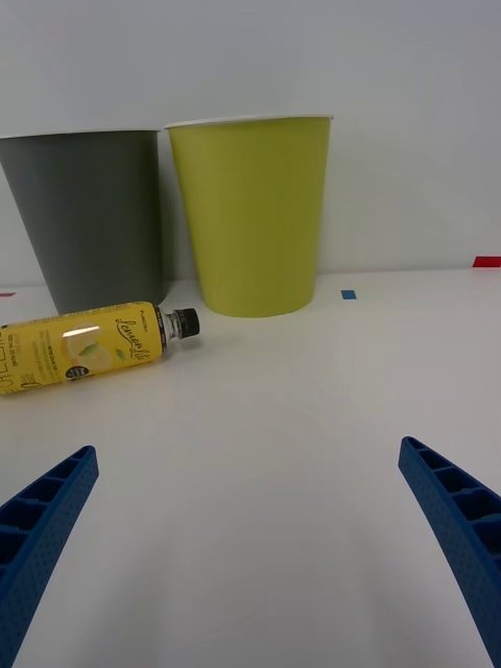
Moving sideways, through which edge could the gray bin @ [91, 219] leave the frame after the shorter trip: left or right?
left
I want a half-size crop that includes the yellow-labelled plastic bottle @ [47, 351]. Which half do I discard, right or left?
right
To hold on to the yellow-labelled plastic bottle @ [47, 351] for as long as possible while panning, which way should the camera go, right or left?
left
Which side should I shove the gray bin @ [91, 219] from, left or right, so it slides out of the frame across the more distant side edge?
left
